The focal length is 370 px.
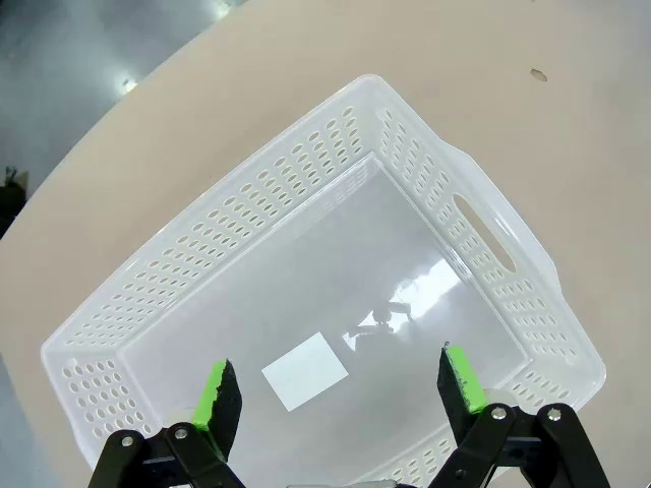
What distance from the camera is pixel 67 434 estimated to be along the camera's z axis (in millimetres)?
267

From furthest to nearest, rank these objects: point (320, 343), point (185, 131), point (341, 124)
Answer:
1. point (185, 131)
2. point (320, 343)
3. point (341, 124)

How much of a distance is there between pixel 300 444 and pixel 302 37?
0.326m

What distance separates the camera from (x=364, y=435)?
230 mm

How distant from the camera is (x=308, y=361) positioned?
244 mm

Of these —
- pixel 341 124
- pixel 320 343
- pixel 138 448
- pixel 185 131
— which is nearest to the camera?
pixel 138 448

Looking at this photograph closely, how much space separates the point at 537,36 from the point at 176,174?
339 mm

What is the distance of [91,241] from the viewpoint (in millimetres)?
286

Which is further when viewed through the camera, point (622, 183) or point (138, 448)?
point (622, 183)

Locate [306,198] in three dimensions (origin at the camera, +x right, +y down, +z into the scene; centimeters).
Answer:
(-1.3, -3.6, 26.0)

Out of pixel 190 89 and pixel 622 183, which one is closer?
pixel 622 183

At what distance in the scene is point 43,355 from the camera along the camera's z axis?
0.640 feet

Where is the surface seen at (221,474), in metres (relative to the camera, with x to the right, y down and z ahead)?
(-0.025, 0.054, 0.074)

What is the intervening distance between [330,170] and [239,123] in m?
0.092

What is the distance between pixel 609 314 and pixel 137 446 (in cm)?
29.5

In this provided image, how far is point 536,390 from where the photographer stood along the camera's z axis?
0.189 metres

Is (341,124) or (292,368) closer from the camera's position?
(341,124)

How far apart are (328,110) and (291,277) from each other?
0.117 meters

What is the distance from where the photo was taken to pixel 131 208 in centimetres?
28.3

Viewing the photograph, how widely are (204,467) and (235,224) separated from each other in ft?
0.557

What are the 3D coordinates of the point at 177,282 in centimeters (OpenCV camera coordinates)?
(-10.5, 2.3, 24.8)

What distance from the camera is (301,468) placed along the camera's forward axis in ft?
0.763

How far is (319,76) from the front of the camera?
27.4cm
